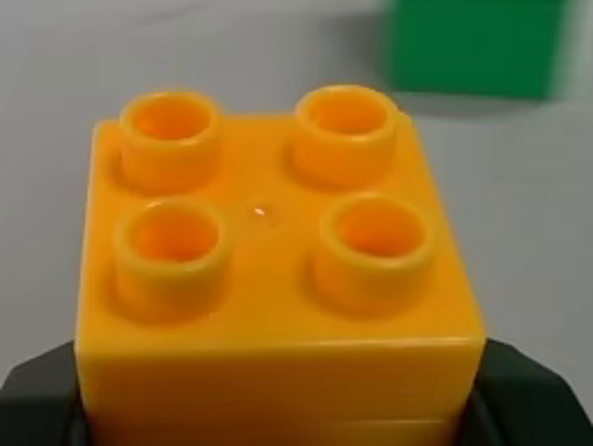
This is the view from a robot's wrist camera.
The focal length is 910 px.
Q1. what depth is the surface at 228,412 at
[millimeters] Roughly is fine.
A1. 74 millimeters

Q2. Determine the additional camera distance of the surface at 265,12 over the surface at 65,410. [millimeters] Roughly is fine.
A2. 123 millimeters

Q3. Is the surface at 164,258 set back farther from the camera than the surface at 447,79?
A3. No

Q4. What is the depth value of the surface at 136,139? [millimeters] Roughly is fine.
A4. 85 millimeters

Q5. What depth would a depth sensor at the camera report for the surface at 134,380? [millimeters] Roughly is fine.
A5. 71 millimeters

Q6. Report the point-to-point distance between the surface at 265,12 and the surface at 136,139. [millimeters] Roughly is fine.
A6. 118 millimeters

